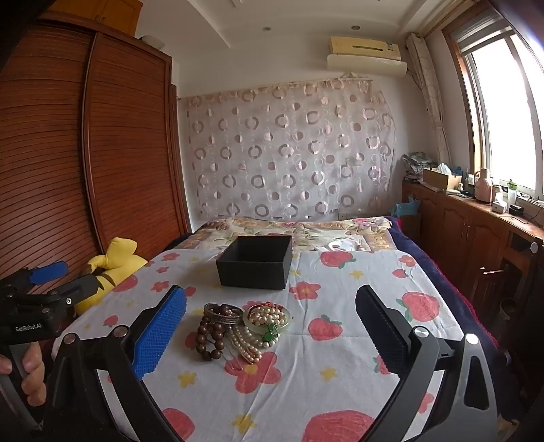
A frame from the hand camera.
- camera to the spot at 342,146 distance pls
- 1.94 m
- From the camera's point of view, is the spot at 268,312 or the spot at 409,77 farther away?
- the spot at 409,77
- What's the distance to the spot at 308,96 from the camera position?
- 1.83 m
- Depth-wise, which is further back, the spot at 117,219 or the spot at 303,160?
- the spot at 303,160
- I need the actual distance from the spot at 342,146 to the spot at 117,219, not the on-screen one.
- 2.03 m
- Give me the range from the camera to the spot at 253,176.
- 2.20 m
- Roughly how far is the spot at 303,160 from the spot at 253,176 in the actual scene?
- 0.56 m
